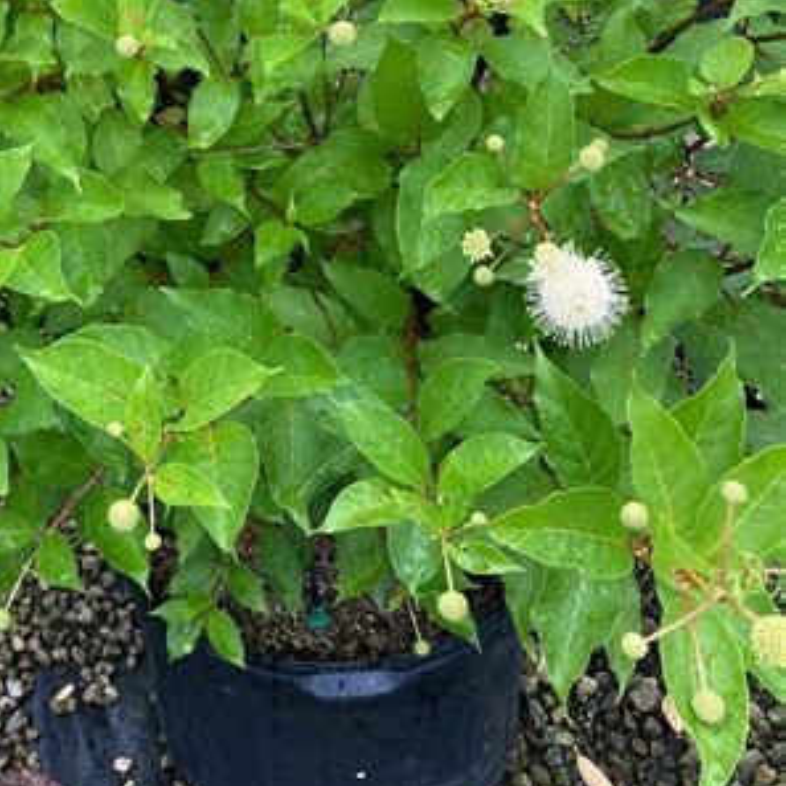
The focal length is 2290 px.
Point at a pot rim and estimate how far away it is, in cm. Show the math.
Position in the image: (350, 668)
Edges: (165, 657), (509, 625)
Span in the image = √((509 - 165)² + (657 - 625)²) = 345 px
Real span ≈ 27.4 cm
Depth = focal length · real span / span in the image = 2290 · 27.4 / 345 = 181.9 cm
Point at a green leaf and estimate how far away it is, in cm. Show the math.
Position in the image: (665, 467)
Edges: (641, 395), (686, 538)
Span in the image = √((686 - 641)² + (538 - 395)²) = 150 px
Real span ≈ 8.0 cm
Depth = focal length · real span / span in the image = 2290 · 8.0 / 150 = 122.1 cm
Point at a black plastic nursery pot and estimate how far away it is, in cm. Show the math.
Position in the image: (342, 739)
Edges: (168, 742), (514, 737)
Span in the image = √((514 - 168)² + (742 - 737)²) = 346 px
Real span ≈ 28.7 cm
Depth = focal length · real span / span in the image = 2290 · 28.7 / 346 = 190.0 cm
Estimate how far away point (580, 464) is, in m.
1.35
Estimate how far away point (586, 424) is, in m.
1.35
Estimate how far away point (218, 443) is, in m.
1.33
